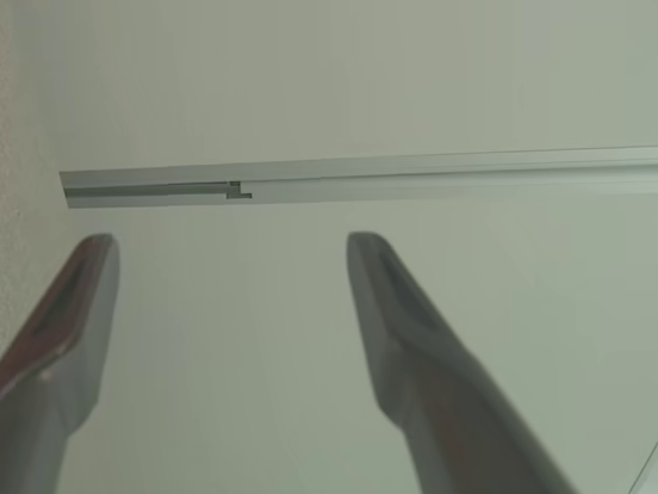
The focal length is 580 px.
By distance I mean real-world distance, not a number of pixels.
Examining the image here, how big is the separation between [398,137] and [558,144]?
8.12 inches

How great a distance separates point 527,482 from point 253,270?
79.1cm

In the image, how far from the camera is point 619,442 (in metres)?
1.222

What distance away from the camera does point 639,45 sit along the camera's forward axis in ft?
2.307

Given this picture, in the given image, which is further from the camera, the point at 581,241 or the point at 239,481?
the point at 239,481

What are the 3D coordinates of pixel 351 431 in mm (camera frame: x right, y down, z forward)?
(37, 337, 1107)

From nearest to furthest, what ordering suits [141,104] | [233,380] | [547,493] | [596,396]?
[547,493]
[141,104]
[233,380]
[596,396]

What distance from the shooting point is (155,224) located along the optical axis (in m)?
0.777

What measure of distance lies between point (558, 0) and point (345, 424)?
76.5 cm

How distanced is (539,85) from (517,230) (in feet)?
0.722

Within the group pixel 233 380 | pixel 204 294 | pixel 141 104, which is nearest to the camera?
pixel 141 104

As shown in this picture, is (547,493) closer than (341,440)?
Yes

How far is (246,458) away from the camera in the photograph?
3.685 ft

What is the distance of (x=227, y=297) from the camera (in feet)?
2.864

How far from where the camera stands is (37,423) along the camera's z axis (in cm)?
6.8

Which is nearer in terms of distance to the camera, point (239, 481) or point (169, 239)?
point (169, 239)

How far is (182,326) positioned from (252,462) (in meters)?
0.381

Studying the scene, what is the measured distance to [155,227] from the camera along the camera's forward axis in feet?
2.556

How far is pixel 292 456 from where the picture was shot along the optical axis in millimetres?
1134

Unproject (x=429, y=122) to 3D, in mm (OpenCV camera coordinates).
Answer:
(121, -153, 732)

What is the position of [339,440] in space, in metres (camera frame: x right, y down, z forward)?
(0.015, 0.360, 1.122)

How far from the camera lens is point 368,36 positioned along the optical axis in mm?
651

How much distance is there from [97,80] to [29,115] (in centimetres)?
32.5
